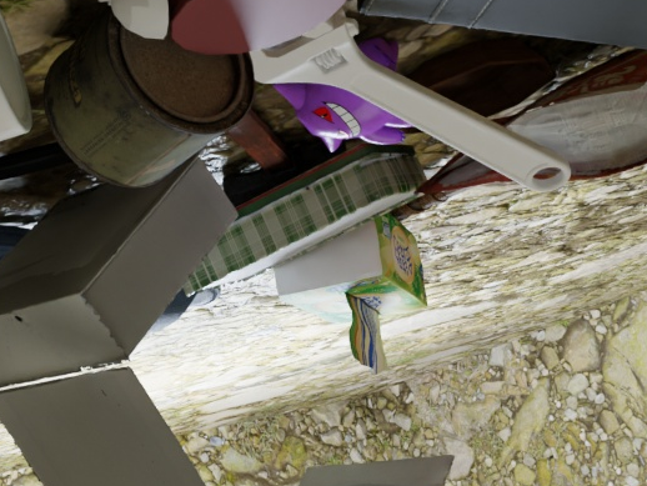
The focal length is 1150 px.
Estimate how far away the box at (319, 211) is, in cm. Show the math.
Endpoints: (183, 287), (423, 173)
Actual size ≈ 21.9 cm
Apparent size = √((423 - 183)² + (287 - 173)²) = 266 px
Distance = focal length · actual size / apparent size = 1150 · 21.9 / 266 = 94.7 cm
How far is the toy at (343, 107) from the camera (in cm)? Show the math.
Endpoints: (273, 86), (396, 66)
Actual size ≈ 8.3 cm
Apparent size = √((396 - 273)² + (86 - 66)²) = 125 px
Distance = focal length · actual size / apparent size = 1150 · 8.3 / 125 = 76.4 cm
